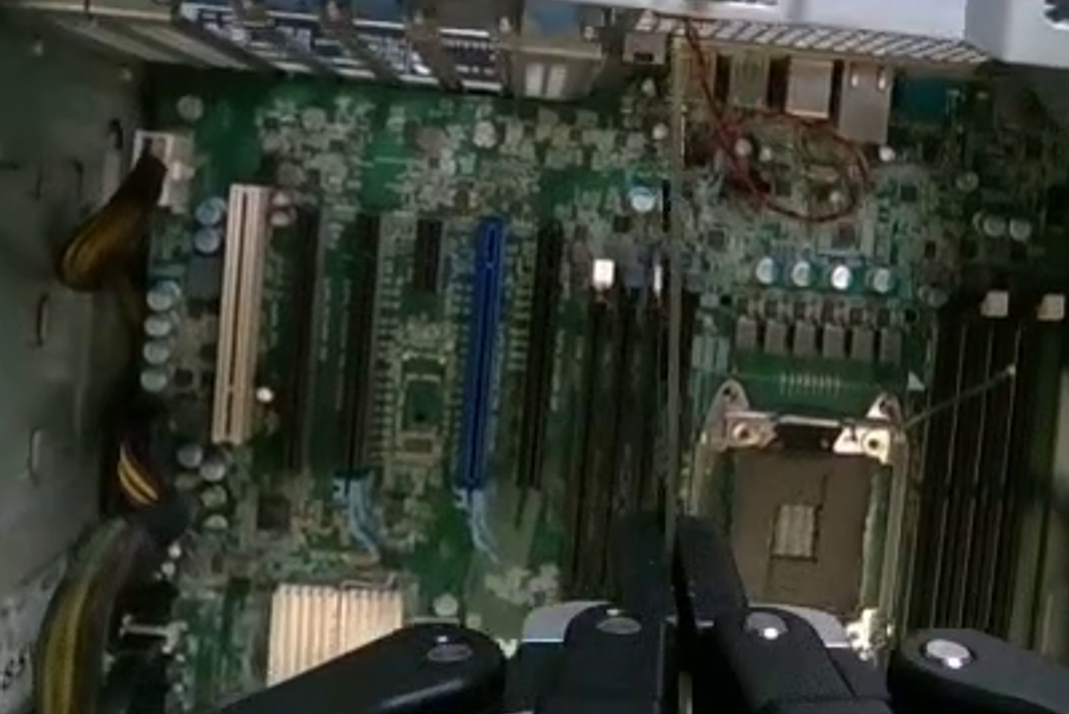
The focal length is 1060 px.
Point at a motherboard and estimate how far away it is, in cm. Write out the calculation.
Pixel: (410, 311)
Endpoints: (143, 394), (928, 390)
Apparent span = sqrt((928 - 143)**2 + (394 - 390)**2) = 785 px
True span ~ 27.6 cm
Distance = focal length * true span / apparent span = 1060 * 27.6 / 785 = 37.3 cm
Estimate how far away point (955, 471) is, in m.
0.38
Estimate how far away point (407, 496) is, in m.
0.37
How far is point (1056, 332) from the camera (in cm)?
37.4
